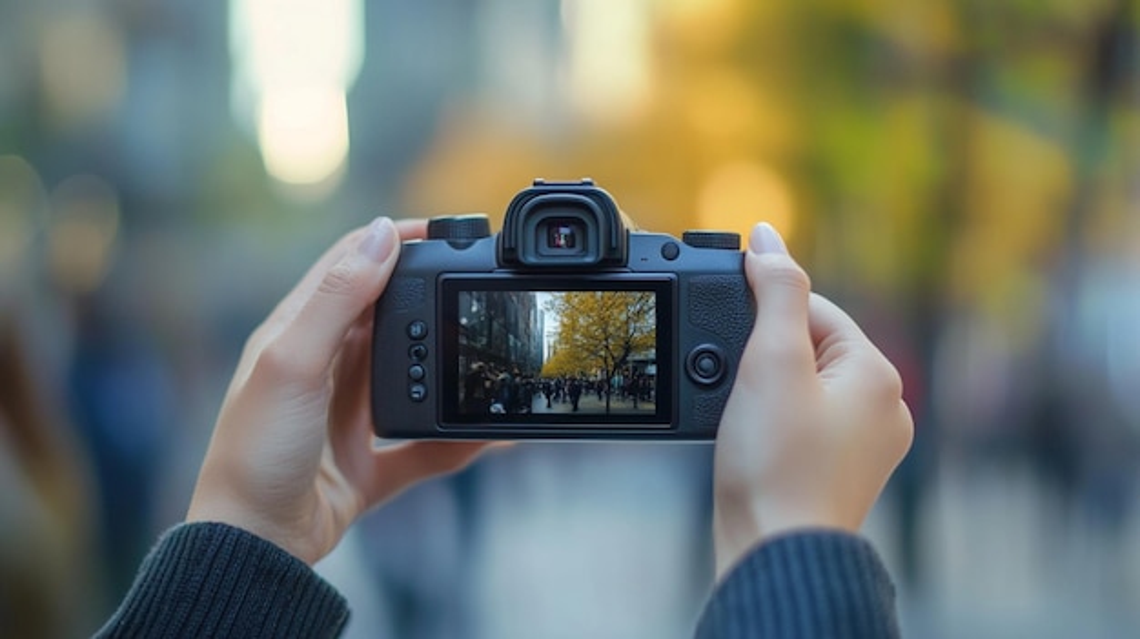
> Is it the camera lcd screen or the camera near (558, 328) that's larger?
The camera wins.
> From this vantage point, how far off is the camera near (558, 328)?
Depth: 17.5 in.
